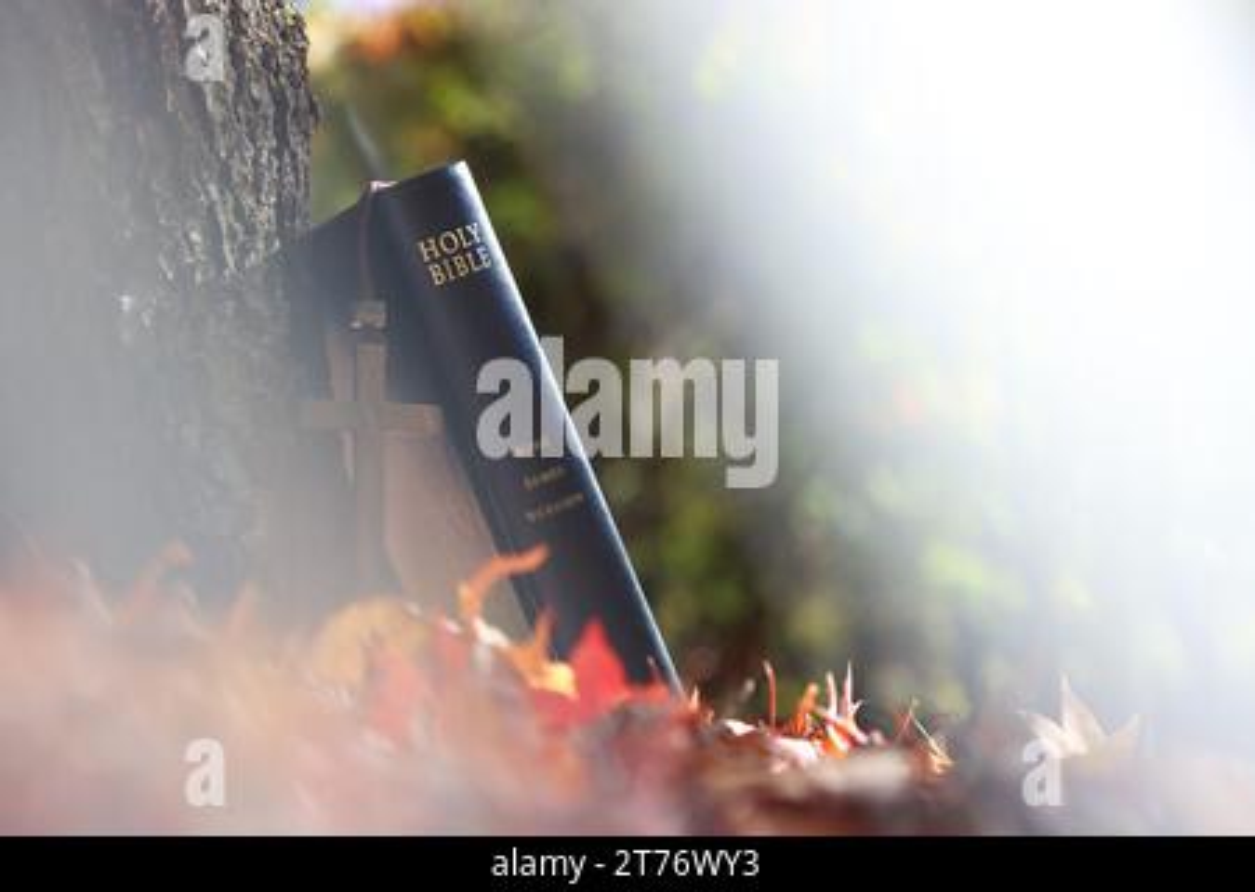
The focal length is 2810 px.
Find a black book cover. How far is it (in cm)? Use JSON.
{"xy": [442, 369], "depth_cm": 105.0}
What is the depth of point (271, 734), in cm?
79.9
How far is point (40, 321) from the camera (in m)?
0.972
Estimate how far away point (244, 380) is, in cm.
102.4
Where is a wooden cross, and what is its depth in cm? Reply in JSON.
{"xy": [369, 433], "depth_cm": 106.5}
